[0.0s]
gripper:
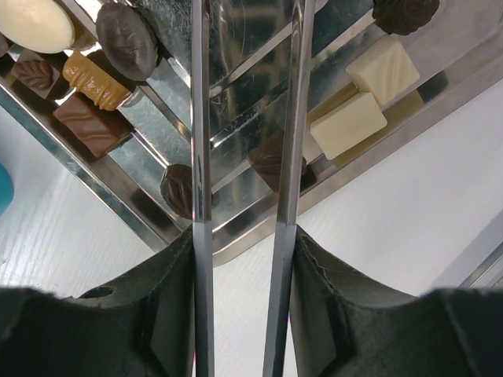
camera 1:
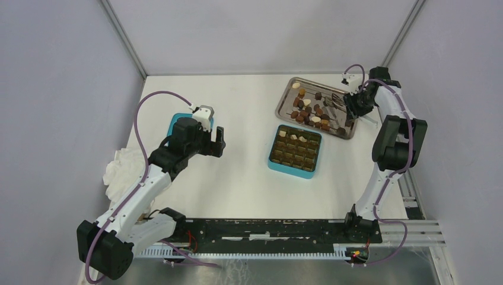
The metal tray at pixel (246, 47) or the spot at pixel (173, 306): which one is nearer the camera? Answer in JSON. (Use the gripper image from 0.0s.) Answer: {"value": "spot at pixel (173, 306)"}
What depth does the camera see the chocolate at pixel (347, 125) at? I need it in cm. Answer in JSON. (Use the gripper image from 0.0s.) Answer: {"value_cm": 18.0}
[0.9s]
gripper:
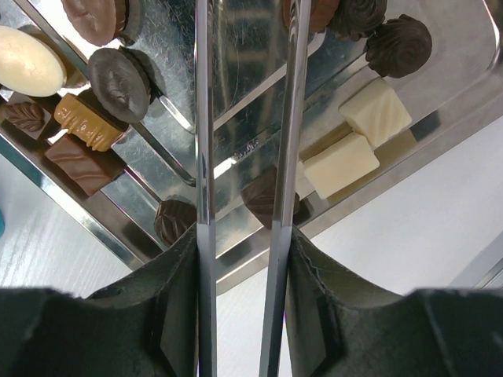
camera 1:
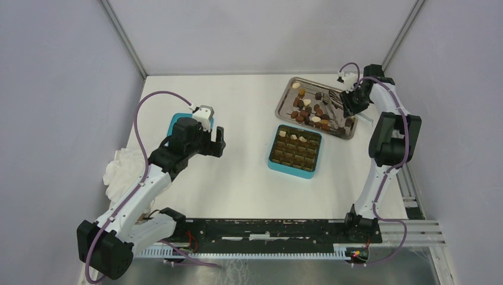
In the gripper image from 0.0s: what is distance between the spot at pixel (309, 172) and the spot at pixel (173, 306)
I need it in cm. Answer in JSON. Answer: {"value_cm": 14.1}
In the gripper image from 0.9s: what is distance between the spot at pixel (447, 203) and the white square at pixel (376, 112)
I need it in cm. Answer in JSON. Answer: {"value_cm": 8.6}
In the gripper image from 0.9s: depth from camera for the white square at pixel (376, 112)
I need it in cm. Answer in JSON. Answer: {"value_cm": 16.9}
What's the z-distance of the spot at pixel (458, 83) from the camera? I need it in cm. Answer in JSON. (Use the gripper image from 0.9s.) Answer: {"value_cm": 17.9}
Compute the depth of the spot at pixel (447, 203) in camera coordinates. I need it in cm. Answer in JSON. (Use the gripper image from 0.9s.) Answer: {"value_cm": 21.0}
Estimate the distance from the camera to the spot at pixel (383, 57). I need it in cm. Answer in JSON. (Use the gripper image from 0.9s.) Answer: {"value_cm": 16.4}
